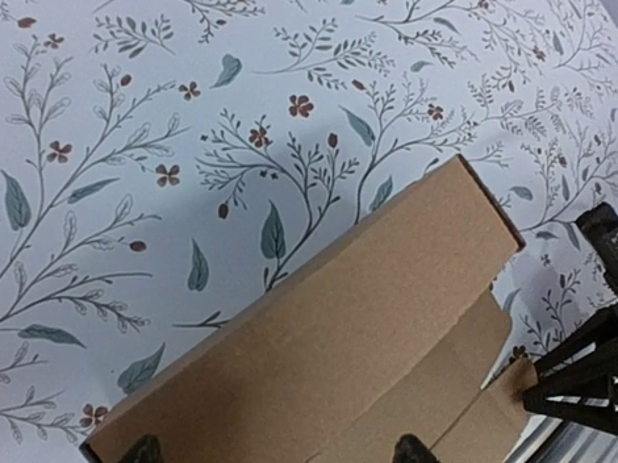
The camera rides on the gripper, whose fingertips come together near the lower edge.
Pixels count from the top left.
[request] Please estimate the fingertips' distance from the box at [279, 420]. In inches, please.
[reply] 1.5 inches
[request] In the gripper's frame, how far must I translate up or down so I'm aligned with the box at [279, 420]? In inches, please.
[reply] down 0.8 inches
